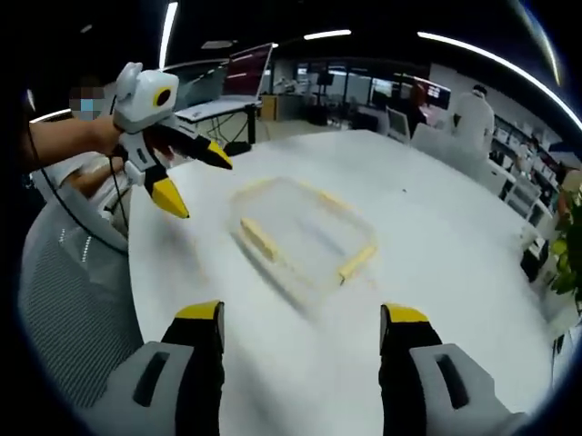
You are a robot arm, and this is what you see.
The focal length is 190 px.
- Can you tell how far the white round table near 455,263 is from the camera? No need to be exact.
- 10 inches
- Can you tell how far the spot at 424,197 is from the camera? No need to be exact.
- 17 inches
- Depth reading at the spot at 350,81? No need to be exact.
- 139 inches
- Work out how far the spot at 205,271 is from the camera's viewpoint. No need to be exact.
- 9 inches
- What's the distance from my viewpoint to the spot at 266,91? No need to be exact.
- 184 inches
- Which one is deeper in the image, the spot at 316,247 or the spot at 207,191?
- the spot at 207,191
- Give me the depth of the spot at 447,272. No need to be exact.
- 9 inches
